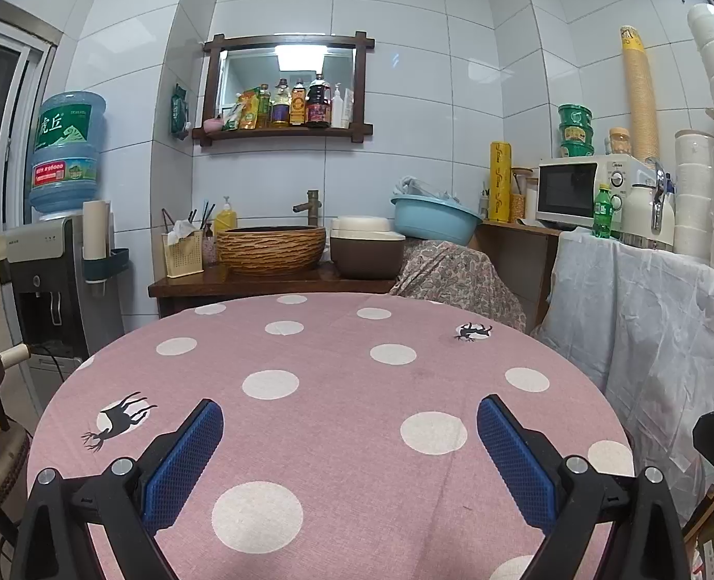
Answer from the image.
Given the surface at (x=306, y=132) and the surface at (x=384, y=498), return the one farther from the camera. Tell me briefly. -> The surface at (x=306, y=132), by depth.
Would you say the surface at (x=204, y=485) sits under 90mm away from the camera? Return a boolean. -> false
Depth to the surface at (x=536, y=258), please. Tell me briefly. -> Depth: 1190mm.
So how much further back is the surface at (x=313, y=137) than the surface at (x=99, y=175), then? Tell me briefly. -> Around 480mm deeper.
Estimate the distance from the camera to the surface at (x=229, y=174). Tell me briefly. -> About 1227mm.
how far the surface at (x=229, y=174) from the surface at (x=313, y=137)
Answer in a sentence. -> It's about 393mm.
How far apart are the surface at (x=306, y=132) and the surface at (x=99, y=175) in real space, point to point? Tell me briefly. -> approx 827mm
